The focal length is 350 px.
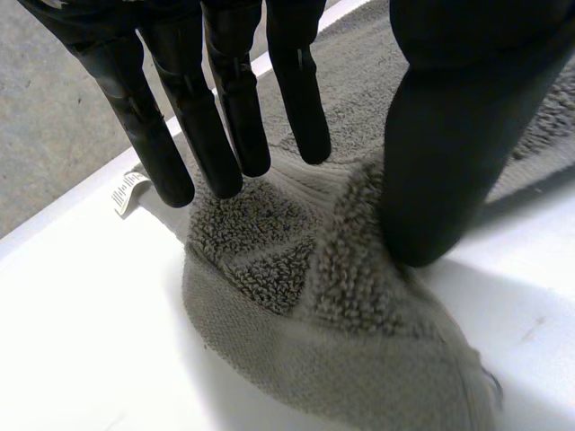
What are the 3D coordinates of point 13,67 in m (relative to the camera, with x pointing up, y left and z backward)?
(0.215, 0.391, -0.498)

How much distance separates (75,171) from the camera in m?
0.568

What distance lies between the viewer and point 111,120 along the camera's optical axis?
580mm

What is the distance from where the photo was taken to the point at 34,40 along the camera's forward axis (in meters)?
0.504

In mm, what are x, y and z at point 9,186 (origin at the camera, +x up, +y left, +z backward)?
(48, 419, -525)

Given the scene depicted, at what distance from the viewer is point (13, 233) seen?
1.652 feet

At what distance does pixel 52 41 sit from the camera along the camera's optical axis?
516 millimetres

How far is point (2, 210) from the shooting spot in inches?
20.74

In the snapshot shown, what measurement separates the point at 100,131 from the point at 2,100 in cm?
12.8

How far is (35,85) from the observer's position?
51.6cm

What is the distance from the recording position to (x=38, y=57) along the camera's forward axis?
51.0cm

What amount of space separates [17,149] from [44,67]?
0.128 meters

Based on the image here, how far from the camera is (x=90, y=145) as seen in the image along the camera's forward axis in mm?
571

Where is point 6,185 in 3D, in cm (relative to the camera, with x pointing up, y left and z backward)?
(5.0, 42.2, -52.3)
